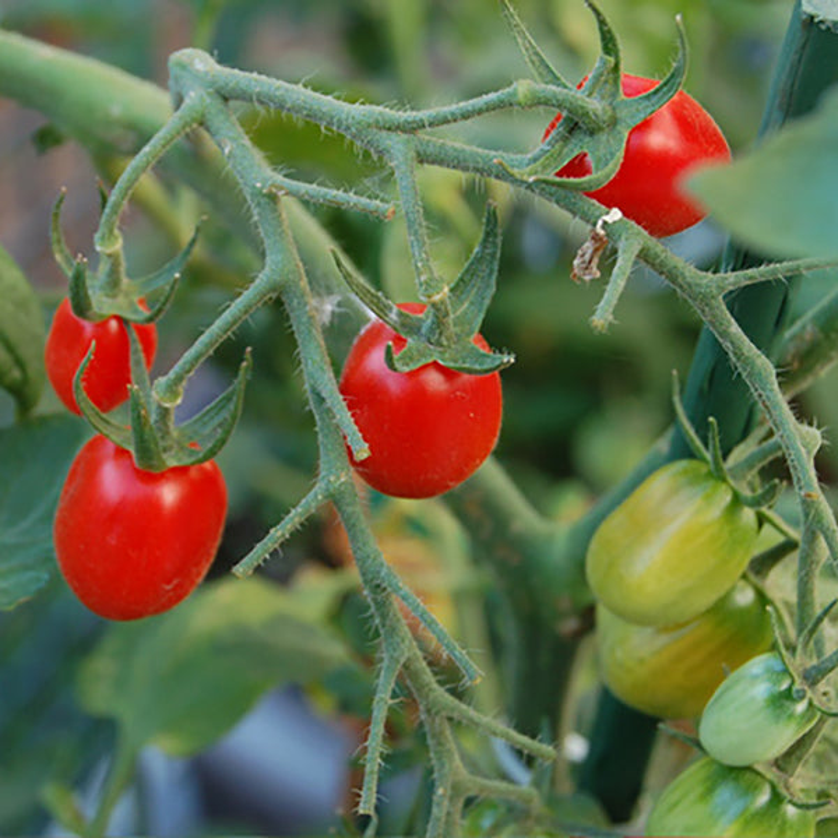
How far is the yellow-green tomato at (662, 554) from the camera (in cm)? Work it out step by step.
Edge pixels: (599, 605), (726, 481)
Physical span ≈ 2.7 cm
Span in the image = √((726 - 599)² + (605 - 481)²) = 177 px
Focal length ≈ 2280 px
Distance = focal length × physical span / span in the image = 2280 × 2.7 / 177 = 34.8 cm
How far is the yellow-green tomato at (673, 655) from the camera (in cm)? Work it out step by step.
Edge pixels: (597, 645), (772, 645)
Physical span ≈ 2.8 cm
Span in the image = 772 - 597 = 175 px
Distance = focal length × physical span / span in the image = 2280 × 2.8 / 175 = 36.5 cm
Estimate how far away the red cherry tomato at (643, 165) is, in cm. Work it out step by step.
Edge pixels: (581, 153), (691, 227)
Physical span ≈ 1.9 cm
Span in the image = √((691 - 581)² + (227 - 153)²) = 133 px
Distance = focal length × physical span / span in the image = 2280 × 1.9 / 133 = 32.6 cm
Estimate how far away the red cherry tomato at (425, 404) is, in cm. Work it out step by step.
Edge pixels: (382, 321), (383, 494)
Physical span ≈ 2.5 cm
Span in the image = √((383 - 382)² + (494 - 321)²) = 173 px
Distance = focal length × physical span / span in the image = 2280 × 2.5 / 173 = 32.9 cm
